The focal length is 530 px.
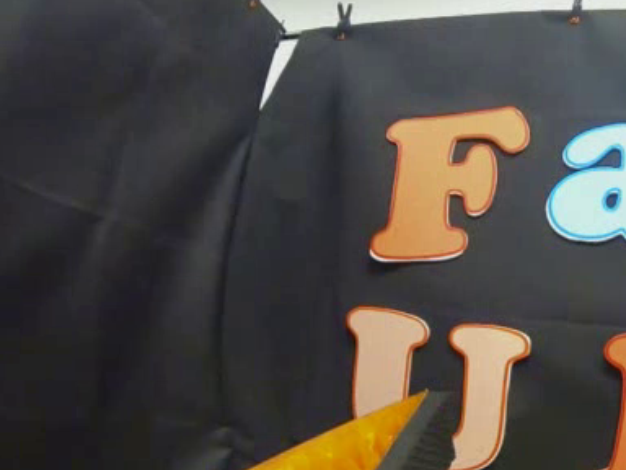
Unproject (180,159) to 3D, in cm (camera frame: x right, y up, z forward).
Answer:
(-23.8, 13.2, 87.0)

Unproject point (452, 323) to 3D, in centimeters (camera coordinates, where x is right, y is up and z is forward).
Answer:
(18.2, -13.8, 67.9)

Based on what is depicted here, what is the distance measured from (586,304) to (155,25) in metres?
0.837

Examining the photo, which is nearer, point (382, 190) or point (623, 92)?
point (623, 92)

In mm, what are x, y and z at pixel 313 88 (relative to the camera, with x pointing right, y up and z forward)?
(-10, 295, 926)

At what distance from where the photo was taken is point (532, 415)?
1.961 feet

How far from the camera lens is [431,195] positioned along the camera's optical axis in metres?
0.721

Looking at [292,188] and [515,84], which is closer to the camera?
[515,84]

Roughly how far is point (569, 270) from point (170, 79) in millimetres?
727

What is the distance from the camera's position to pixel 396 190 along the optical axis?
760 millimetres

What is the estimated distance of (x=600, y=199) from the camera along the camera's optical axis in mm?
554

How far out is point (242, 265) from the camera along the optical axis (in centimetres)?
91.5

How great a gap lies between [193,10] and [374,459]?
3.137 feet

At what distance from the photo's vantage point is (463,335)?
0.662 meters

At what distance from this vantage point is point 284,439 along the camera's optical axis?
33.03 inches

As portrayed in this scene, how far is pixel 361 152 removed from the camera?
0.822 meters

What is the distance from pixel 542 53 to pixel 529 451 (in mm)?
648

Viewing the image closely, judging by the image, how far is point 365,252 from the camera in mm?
783

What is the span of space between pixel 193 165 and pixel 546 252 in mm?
604

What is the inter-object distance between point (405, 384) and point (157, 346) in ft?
1.327

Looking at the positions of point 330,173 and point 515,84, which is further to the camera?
point 330,173
